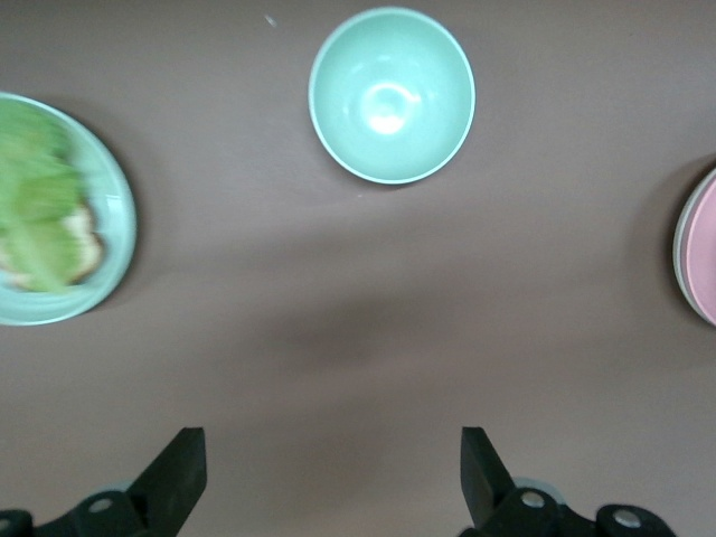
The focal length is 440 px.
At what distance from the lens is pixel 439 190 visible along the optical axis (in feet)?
1.372

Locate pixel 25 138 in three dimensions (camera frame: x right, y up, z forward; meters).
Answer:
(-0.279, 0.112, 0.357)

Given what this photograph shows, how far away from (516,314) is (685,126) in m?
0.246

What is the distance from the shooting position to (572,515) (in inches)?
4.17

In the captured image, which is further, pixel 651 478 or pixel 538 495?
pixel 651 478

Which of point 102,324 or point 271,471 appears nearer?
point 102,324

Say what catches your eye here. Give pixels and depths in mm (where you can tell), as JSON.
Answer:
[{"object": "beige plate", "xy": [678, 241], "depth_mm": 424}, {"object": "pink plate", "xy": [705, 252]}, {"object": "green bowl", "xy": [392, 95], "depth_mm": 388}, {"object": "green lettuce plate", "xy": [118, 224], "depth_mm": 393}]

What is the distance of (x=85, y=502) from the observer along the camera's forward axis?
0.341ft

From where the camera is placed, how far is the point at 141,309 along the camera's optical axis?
0.419m

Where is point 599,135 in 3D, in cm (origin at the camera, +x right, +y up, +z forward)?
(23.1, 13.4, 41.8)

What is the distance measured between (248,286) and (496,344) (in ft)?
0.852

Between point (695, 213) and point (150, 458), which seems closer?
point (695, 213)

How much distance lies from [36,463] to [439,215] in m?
0.482

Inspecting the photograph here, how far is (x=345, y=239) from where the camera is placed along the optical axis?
0.421 meters

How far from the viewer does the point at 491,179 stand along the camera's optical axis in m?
0.420

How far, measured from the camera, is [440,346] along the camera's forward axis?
44.9cm

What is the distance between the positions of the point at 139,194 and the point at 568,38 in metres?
0.423

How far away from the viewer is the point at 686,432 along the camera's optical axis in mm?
492
